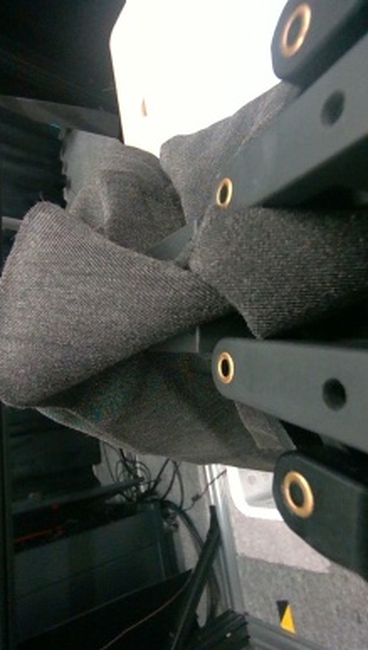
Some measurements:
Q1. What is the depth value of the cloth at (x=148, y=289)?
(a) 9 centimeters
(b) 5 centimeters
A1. a

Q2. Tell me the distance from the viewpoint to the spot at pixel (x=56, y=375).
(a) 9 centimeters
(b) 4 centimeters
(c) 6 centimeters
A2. a

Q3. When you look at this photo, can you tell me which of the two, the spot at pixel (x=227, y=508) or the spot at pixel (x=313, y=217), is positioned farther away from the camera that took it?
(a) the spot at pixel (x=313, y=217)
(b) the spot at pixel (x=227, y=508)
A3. b

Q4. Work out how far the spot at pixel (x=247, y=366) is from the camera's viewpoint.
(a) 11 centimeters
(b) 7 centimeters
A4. b

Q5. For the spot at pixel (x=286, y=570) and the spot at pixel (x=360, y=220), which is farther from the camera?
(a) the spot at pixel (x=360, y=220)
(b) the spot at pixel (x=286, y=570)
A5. b

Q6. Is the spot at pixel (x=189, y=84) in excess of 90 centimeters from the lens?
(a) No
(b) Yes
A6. a

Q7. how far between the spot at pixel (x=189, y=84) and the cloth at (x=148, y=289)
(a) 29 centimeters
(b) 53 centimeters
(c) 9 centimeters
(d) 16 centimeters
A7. b

